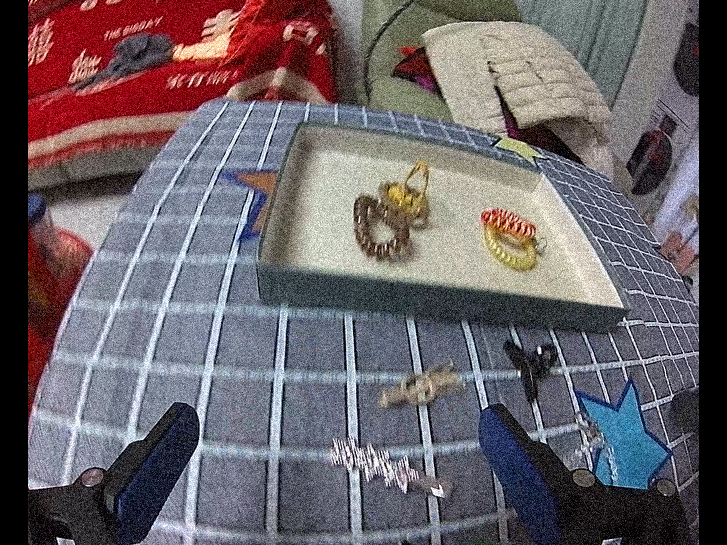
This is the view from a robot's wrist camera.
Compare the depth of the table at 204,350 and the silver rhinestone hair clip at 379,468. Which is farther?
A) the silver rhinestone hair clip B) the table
B) the table
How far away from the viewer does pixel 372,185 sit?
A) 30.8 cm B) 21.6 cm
A) 30.8 cm
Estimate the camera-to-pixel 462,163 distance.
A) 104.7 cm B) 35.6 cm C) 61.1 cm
B) 35.6 cm
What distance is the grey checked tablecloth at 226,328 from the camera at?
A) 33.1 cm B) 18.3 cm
B) 18.3 cm
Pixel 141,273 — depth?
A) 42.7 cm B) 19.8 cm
B) 19.8 cm
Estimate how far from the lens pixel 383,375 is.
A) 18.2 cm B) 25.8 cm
A) 18.2 cm
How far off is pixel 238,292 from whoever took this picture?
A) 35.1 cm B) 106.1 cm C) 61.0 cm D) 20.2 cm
D) 20.2 cm
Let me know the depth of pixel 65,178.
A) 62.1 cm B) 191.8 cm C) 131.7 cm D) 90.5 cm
D) 90.5 cm
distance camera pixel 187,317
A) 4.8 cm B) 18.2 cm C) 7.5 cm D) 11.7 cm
B) 18.2 cm
